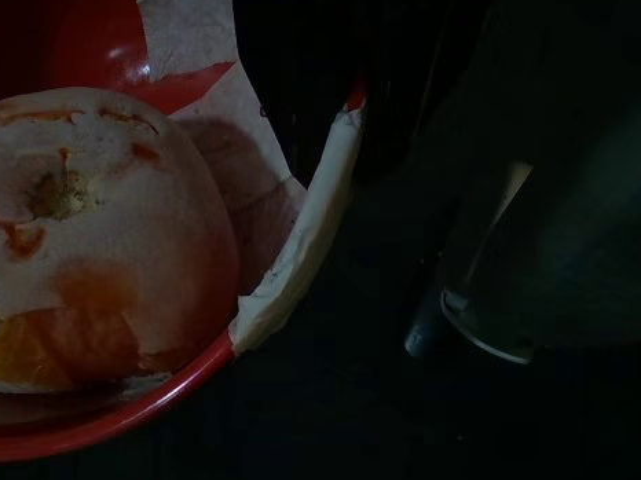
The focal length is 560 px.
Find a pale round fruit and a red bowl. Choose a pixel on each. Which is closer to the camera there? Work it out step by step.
Pale round fruit: at (69, 259), depth ≈ 10.4 cm
Red bowl: at (66, 29), depth ≈ 15.9 cm
Compare the depths: 10.4 < 15.9
Closer to the camera: pale round fruit
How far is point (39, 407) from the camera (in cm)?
10.9
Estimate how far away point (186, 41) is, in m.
0.151
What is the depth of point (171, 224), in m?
0.108
